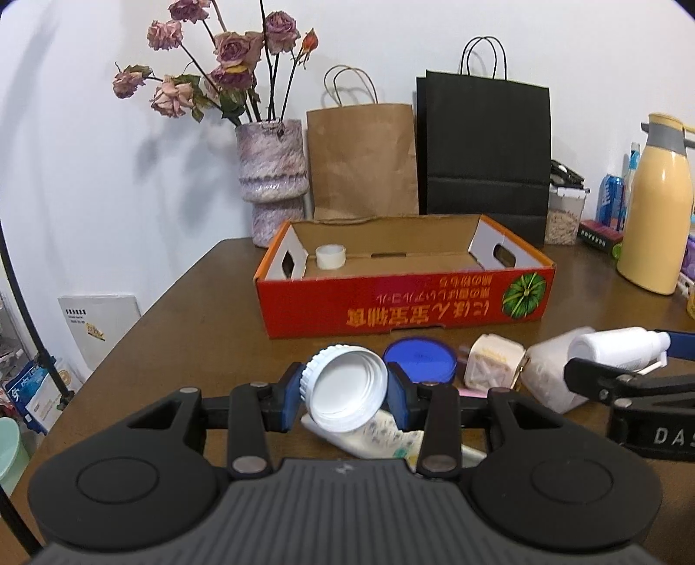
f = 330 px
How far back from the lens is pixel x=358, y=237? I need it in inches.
That's 20.6 in.

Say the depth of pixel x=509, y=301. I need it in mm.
It's 326 mm away.

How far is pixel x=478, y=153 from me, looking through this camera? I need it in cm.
Somewhere near 51.0 cm.

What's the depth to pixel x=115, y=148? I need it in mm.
Close to 614 mm.

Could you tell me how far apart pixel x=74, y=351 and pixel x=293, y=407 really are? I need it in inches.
Best guess: 53.5 in.

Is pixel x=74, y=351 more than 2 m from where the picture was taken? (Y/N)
N.

